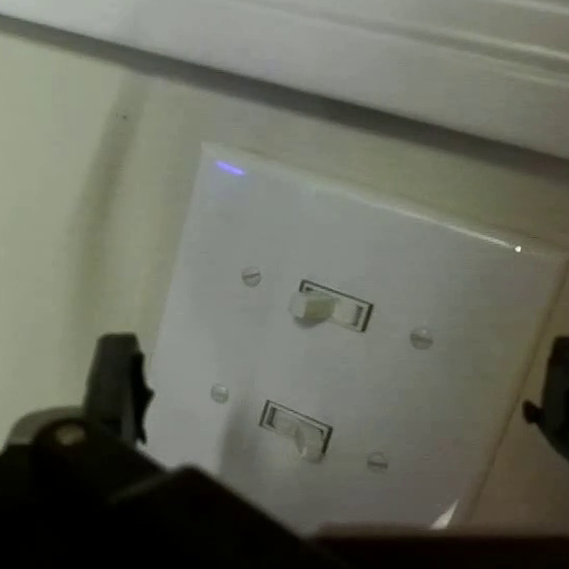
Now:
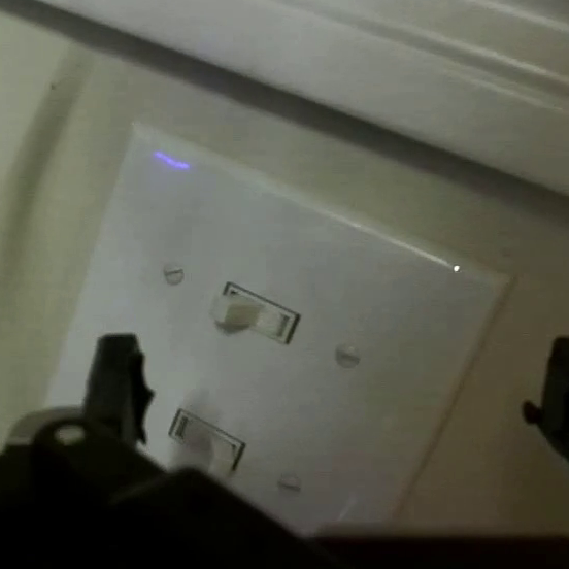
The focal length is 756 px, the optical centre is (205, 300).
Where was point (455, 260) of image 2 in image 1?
[516, 241]
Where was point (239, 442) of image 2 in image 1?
[326, 427]
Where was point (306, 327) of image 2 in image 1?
[380, 315]
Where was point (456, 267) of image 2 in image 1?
[517, 248]
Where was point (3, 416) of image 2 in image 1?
hidden
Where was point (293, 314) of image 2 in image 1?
[366, 304]
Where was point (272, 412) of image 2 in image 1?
[354, 397]
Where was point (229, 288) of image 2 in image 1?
[304, 285]
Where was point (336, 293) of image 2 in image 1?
[405, 281]
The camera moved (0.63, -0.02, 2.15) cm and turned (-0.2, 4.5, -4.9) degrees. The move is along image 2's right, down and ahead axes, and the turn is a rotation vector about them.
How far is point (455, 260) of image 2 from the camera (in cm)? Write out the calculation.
Match in image 1: (516, 241)
Lens distortion: small
With the camera's turn undone = (516, 241) rotated by (0.2, -4.5, 4.9) degrees = (453, 264)
Shift in y = 264 − 260 = 4 px, too small to triangulate
Depth by eye ≈ 21.1 cm
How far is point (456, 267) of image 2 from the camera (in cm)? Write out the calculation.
Match in image 1: (517, 248)
Lens distortion: small
With the camera's turn undone = (517, 248) rotated by (0.2, -4.5, 4.9) degrees = (453, 270)
Shift in x = 453 − 456 = -3 px, too small to triangulate
Depth by eye ≈ 21.1 cm
